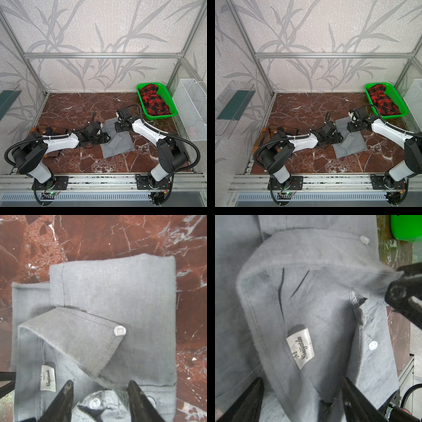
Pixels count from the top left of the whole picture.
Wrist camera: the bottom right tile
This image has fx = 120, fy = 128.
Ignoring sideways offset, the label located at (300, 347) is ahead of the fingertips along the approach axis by 2.2 cm.
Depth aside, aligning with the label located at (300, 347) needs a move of 0.1 cm to the left and 1.9 cm up.
